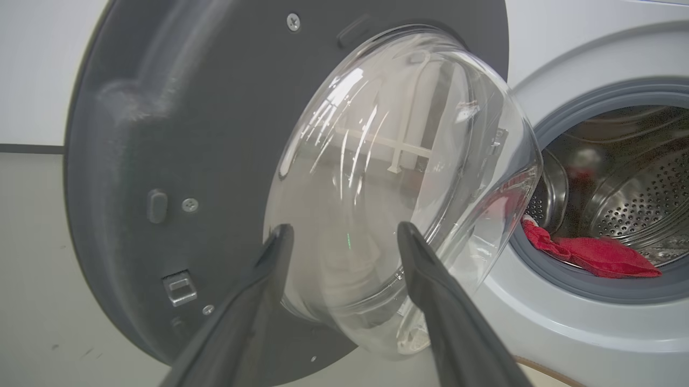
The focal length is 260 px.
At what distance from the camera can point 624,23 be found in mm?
294

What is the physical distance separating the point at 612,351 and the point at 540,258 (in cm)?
20.1

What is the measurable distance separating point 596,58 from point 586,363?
1.726 ft

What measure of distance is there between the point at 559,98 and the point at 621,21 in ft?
0.352

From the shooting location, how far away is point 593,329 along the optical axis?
0.452m

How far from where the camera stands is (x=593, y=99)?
35.5 centimetres

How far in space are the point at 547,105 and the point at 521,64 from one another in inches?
3.11

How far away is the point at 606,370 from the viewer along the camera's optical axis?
45.7cm

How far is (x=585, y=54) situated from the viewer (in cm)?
33.4

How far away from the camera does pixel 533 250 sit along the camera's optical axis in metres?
0.480

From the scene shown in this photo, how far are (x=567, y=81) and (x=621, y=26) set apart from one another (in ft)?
0.264

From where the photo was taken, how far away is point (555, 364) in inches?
19.93

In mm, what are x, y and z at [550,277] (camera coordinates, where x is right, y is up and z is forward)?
(378, -125, 476)

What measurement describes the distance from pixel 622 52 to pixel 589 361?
1.711 ft

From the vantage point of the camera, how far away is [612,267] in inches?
17.70

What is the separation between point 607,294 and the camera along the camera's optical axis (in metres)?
0.434

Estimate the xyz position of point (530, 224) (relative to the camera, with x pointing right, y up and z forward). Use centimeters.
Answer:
(36.6, -2.8, 51.3)

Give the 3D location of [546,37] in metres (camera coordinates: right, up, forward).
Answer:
(0.268, 0.231, 0.334)
